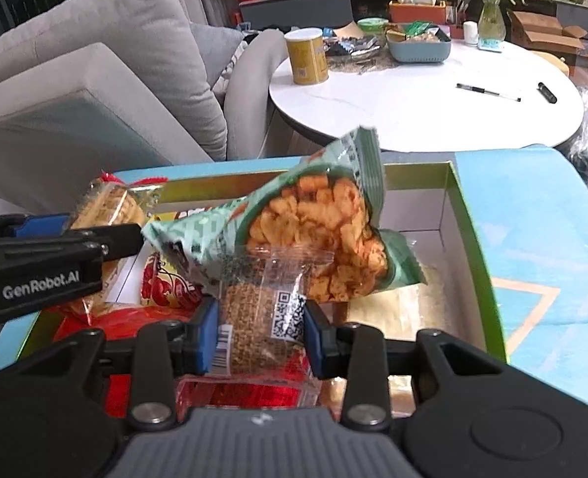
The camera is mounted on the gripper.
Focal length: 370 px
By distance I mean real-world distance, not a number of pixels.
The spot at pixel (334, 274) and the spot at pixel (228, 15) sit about 237 cm from each other.
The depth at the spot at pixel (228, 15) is 201 cm.
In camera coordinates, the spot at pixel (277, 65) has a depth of 88 cm.
